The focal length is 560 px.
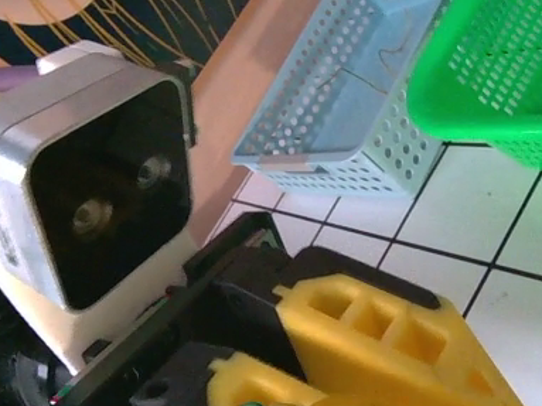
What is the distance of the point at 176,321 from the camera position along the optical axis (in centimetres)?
13.8

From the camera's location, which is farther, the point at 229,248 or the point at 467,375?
the point at 229,248

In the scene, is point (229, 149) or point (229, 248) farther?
point (229, 149)

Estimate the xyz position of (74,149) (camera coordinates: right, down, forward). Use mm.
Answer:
(-38, -10, 107)

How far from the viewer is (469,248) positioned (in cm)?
41.5

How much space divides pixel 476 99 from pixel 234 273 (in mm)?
332

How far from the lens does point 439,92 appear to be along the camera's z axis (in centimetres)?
40.6

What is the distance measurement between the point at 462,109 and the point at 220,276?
0.32m

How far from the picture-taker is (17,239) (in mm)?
116

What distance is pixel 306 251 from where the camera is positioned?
153 millimetres

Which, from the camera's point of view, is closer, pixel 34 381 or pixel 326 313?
pixel 326 313

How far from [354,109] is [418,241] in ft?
0.74

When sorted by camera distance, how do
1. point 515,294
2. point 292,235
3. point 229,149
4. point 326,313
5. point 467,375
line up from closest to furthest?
1. point 467,375
2. point 326,313
3. point 515,294
4. point 292,235
5. point 229,149

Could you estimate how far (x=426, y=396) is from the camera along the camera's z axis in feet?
0.38

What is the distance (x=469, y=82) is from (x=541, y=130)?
0.433 feet

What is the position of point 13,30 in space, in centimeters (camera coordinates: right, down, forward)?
(-30.6, -20.4, 65.9)

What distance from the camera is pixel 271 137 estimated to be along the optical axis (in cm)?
62.8

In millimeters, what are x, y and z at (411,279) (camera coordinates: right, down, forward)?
(109, 60, 439)

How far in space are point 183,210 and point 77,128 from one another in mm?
47

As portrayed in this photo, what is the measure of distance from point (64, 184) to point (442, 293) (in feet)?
1.15

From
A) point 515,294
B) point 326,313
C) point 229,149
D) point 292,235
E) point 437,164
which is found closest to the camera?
point 326,313

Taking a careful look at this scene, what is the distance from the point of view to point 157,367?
134 mm

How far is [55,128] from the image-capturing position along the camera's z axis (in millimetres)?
102
